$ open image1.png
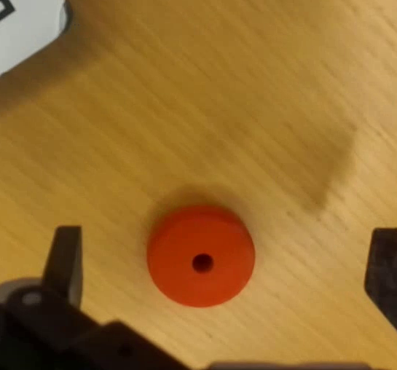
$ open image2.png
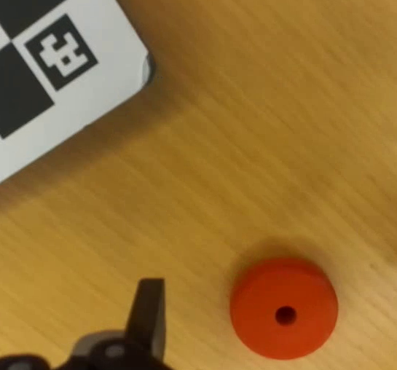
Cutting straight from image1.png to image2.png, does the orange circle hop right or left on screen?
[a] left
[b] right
[b] right
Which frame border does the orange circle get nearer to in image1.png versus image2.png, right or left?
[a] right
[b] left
[b] left
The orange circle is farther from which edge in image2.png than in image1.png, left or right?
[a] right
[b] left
[b] left
